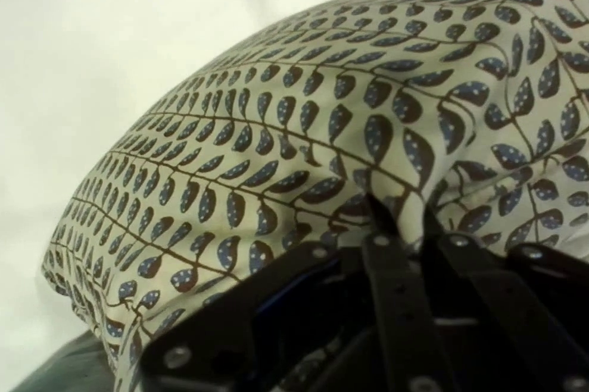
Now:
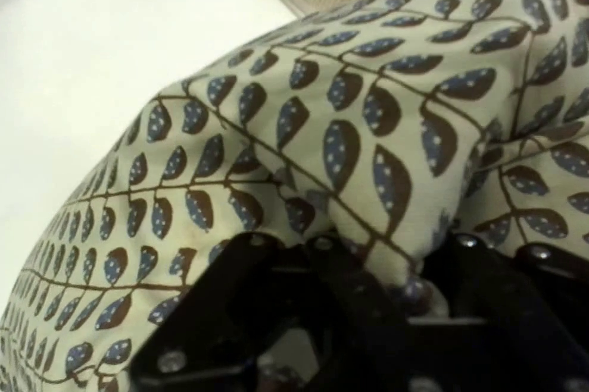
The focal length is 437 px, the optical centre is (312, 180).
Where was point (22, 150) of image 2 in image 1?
[65, 66]
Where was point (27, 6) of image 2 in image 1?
out of view
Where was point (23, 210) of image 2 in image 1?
[64, 118]
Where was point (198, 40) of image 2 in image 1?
out of view
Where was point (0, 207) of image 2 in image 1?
[45, 113]
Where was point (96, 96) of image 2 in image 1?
[131, 27]
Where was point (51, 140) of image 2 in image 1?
[90, 61]
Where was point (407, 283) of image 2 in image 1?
on the gripper
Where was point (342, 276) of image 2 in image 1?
on the gripper
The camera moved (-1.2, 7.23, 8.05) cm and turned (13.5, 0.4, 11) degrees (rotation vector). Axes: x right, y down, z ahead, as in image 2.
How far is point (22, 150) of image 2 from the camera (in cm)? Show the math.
In image 1: (65, 66)
Lens distortion: small
Without the rotation = (65, 66) rotated by (-13.5, -0.4, -11) degrees = (59, 219)
Parallax in y = 219 - 150 = 69 px
Pixels from centre = 219 - 180 = 39 px
Depth = (focal length · move down - pixels from centre · move ahead) / parallax = (437 · 7.23 - 39 · 8.05) / 69 = (3159.51 - 313.95) / 69 = 2845.56 / 69 = 41.2 cm
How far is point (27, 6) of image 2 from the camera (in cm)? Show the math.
In image 1: out of view, so can't triangulate
Depth ≈ 44.4 cm
